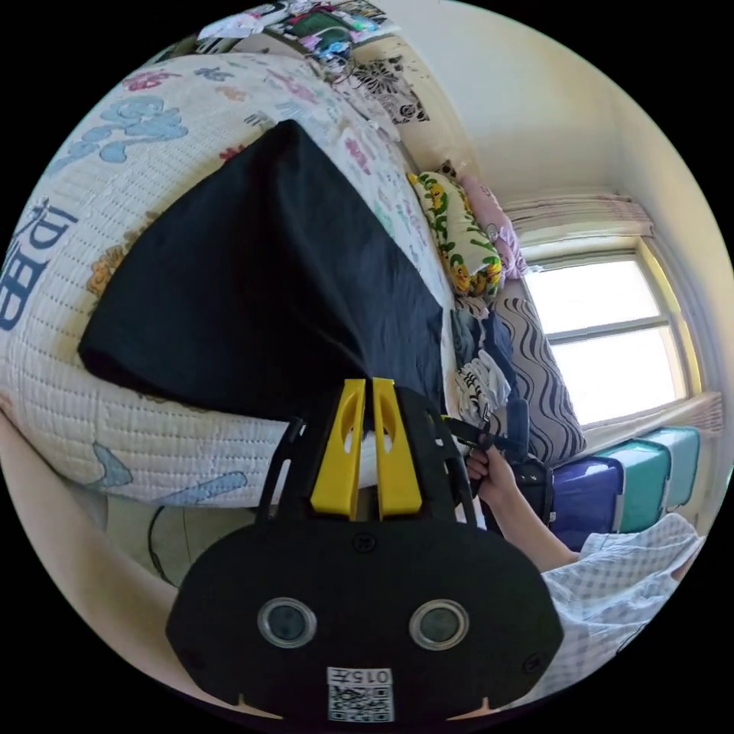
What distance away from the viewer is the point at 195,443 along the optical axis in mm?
98

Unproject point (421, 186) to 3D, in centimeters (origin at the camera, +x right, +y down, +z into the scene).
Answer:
(29.0, -103.8, 89.2)

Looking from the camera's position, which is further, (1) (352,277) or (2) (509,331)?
(2) (509,331)

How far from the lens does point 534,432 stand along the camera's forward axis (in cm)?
82.3

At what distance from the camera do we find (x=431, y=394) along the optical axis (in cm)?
42.7

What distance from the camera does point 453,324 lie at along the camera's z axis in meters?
0.88

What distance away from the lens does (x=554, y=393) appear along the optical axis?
2.715 feet

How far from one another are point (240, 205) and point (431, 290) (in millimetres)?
597

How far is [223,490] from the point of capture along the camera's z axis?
0.373ft

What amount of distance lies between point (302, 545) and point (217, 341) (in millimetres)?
122

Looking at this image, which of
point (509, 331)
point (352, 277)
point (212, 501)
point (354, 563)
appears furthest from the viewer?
point (509, 331)

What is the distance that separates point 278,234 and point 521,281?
5.461ft

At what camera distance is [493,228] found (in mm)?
918

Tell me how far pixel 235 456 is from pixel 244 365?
0.06 m

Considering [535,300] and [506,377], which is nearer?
[506,377]

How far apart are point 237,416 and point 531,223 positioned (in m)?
2.10

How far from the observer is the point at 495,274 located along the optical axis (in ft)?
3.37

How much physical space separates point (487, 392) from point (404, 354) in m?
0.49

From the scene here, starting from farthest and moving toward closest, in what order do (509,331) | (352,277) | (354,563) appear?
(509,331) > (352,277) > (354,563)

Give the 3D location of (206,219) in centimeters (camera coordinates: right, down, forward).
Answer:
(-11.6, -11.0, 10.1)

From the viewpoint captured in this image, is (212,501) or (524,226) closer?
(212,501)

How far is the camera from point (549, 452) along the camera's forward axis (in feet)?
2.46

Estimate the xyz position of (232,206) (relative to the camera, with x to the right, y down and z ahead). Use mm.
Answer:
(-108, -132, 116)
